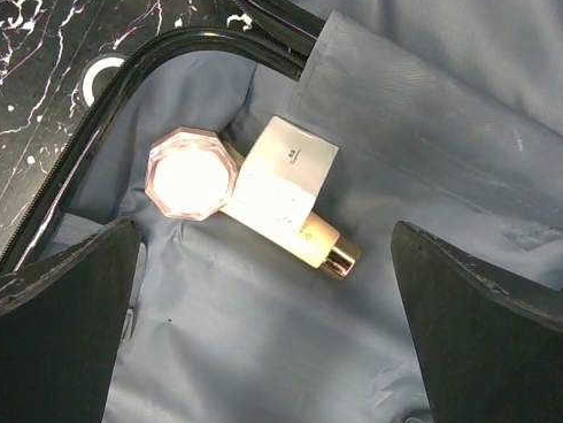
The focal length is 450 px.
Which has fewer pixel columns between it and the image's left edge: the faceted pink jar or the cream bottle at column 322, row 243?
Answer: the faceted pink jar
Project the centers of the cream bottle at column 322, row 243 and the faceted pink jar onto the image's horizontal axis. Which end of the resulting interval, left or right, comes from the cream bottle at column 322, row 243?
Answer: right
